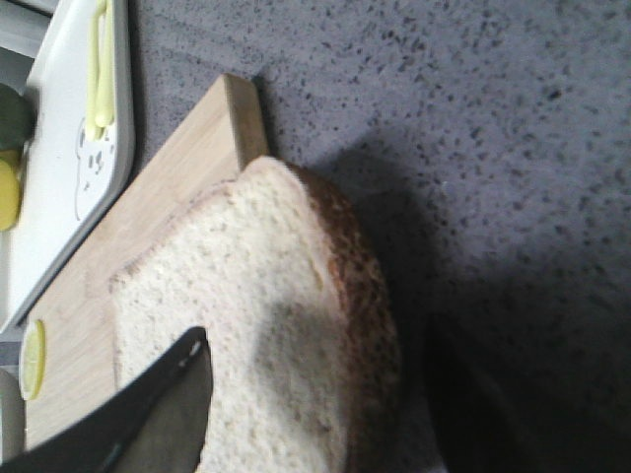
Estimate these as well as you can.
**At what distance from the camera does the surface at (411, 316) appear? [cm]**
13.6

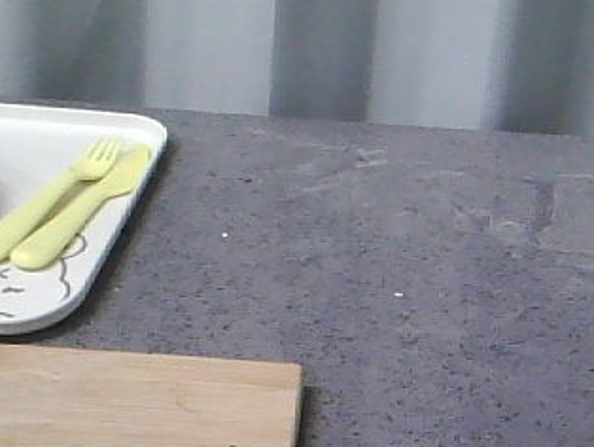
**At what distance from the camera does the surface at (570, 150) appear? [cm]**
69.9

